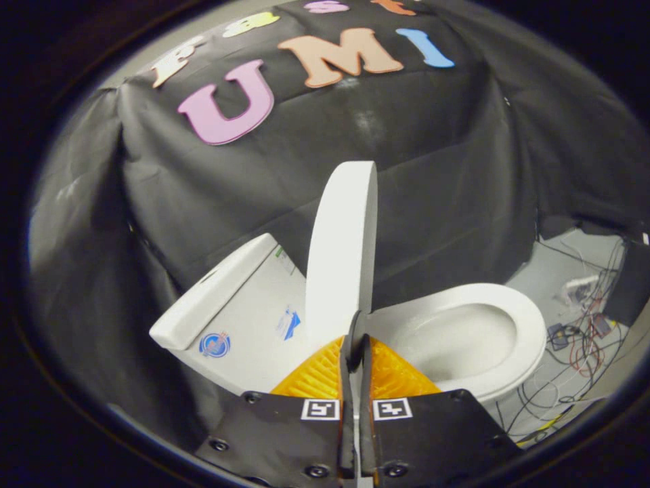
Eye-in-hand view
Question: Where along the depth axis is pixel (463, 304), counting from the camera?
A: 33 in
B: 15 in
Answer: B

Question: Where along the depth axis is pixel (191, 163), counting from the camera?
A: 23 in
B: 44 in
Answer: A

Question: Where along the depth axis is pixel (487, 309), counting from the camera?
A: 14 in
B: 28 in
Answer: A

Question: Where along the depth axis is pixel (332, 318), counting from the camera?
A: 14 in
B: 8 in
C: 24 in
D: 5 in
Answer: D

